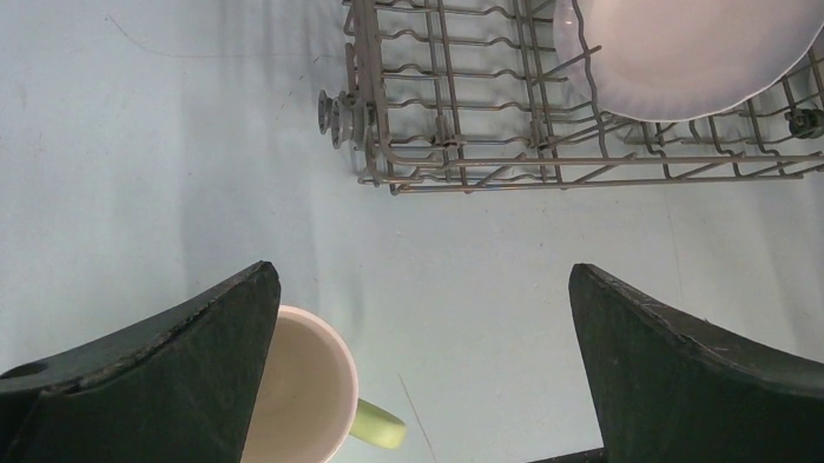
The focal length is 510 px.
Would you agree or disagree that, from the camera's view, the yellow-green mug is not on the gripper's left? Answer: disagree
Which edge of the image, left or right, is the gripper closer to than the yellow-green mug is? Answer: right
